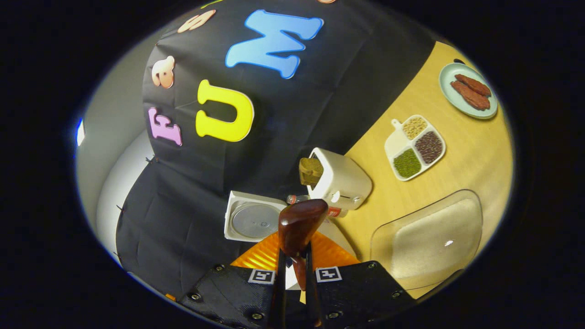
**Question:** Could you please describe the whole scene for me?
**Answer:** A wide-angle view looks past a gripper holding a dark brown object towards a light wooden surface and a black covering. On the wood are a white toaster, a divided dish of small grains or beans, a plate of reddish-brown food and a clear tray. Large colourful letters lie on the black covering.

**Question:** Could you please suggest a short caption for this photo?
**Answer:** Gripper view of a tabletop with food and colourful letters

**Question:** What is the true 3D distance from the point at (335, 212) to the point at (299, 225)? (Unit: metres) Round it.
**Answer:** 0.40

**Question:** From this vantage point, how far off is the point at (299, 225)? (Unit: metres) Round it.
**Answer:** 0.08

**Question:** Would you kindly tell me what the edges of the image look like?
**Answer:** Dark and rounded, as with a fisheye lens

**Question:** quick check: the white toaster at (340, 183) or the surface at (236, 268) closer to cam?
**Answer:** surface at (236, 268)

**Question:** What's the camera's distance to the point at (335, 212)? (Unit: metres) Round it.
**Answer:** 0.44

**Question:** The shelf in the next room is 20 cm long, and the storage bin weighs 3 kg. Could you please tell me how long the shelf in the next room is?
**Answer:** 20 cm

